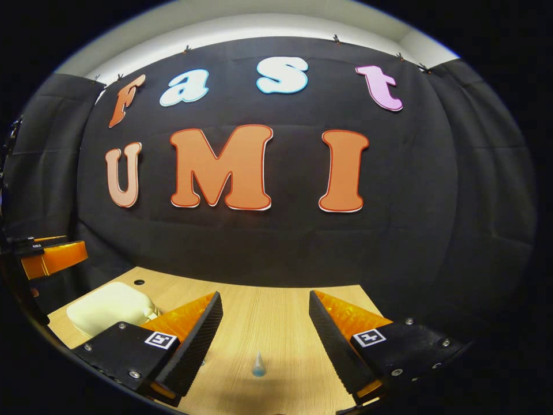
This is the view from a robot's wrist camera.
Operator: What's the spatial distance between point column 191, row 204 and point column 152, row 161 in metres?
Robot: ~0.258 m.
Operator: Give me the depth of point column 119, row 203. Report lengths in metres.
Robot: ~0.612 m.
Operator: Estimate how far from the lens point column 226, row 112 is. Report lengths in metres.
Robot: ~0.536 m.
Operator: I want to know how far point column 172, row 174 is from the camera. Report lengths in metres.
Robot: ~0.583 m.
Operator: What distance separates point column 172, row 174 from point column 226, row 112 in metres?
Robot: ~0.315 m.
